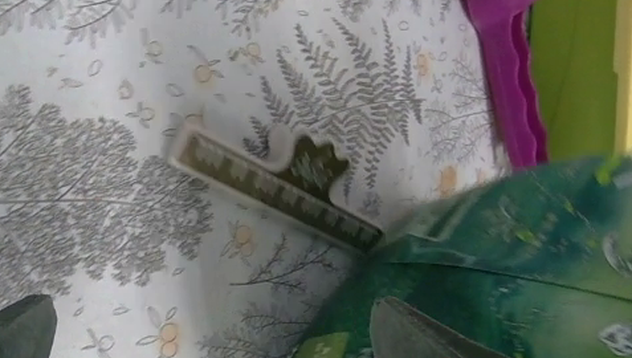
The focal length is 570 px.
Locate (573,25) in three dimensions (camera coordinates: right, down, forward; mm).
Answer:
(177, -106, 447)

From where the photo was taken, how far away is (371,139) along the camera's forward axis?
35.2 cm

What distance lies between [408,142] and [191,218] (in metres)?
0.171

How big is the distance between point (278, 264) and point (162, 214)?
0.077 meters

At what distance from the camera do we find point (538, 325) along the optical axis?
0.210 meters

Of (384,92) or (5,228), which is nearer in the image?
(5,228)

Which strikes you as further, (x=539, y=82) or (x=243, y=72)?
(x=539, y=82)

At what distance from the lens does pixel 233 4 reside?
0.911 ft

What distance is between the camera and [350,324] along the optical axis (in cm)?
26.5

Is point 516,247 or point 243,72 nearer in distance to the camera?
point 516,247

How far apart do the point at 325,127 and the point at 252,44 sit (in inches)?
2.53

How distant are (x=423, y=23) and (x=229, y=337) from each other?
236 millimetres

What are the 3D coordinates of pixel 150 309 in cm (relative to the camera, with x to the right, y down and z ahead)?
(-7.4, 5.8, 24.3)

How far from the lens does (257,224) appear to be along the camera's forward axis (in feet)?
0.945

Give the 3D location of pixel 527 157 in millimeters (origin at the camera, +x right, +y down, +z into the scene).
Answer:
(148, -14, 438)

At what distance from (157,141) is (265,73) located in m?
0.073

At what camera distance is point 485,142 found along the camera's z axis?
0.447 meters

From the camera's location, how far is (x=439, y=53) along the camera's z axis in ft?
1.318

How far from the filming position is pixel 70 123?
0.217 metres

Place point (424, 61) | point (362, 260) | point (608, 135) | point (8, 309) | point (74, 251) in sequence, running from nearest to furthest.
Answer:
point (8, 309)
point (74, 251)
point (362, 260)
point (424, 61)
point (608, 135)

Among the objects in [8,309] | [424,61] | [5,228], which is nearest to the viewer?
[8,309]

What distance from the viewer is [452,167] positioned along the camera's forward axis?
1.364 ft

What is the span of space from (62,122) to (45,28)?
0.036m
